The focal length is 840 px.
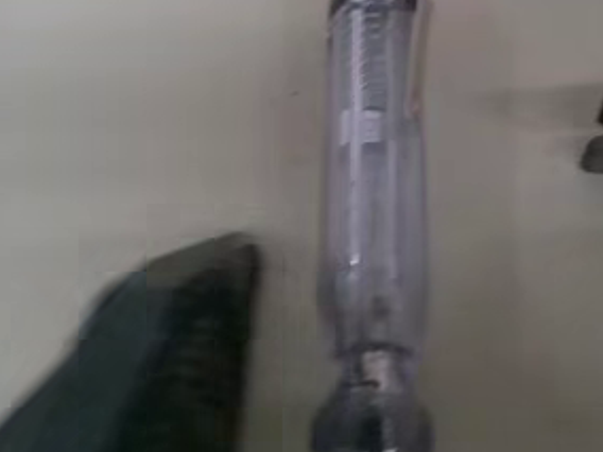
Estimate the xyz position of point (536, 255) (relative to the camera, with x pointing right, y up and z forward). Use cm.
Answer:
(2.9, -0.4, 10.1)

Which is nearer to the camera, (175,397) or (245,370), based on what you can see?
(175,397)

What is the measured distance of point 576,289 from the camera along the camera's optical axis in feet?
0.32

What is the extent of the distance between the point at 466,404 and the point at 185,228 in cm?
4.0

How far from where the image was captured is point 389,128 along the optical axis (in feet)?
0.35

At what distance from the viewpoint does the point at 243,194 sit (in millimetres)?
107

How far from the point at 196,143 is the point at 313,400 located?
0.121ft

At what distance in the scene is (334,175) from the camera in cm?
10.5

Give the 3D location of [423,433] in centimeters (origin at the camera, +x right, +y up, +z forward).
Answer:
(1.3, -2.2, 9.0)

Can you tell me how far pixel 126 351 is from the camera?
7.6 cm

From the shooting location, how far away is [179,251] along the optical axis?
103 millimetres

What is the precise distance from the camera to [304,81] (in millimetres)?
113

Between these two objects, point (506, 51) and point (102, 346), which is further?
point (506, 51)

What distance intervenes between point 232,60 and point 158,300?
0.04 m

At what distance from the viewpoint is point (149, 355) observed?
0.07m

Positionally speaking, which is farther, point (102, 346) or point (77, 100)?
point (77, 100)

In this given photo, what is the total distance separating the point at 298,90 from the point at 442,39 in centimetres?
2.1

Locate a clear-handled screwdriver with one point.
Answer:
(368, 234)
